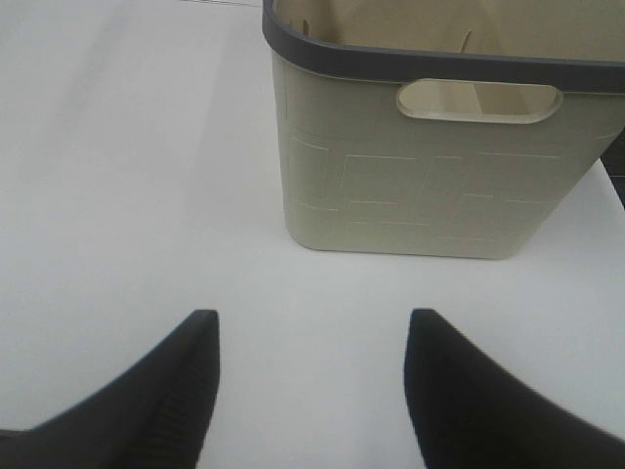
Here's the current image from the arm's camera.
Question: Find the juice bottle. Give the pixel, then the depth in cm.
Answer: I can't see the juice bottle here.

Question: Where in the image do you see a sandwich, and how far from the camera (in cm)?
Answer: I don't see the sandwich anywhere in the frame.

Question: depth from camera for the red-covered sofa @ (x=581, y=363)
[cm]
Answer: I can't find the red-covered sofa in this picture.

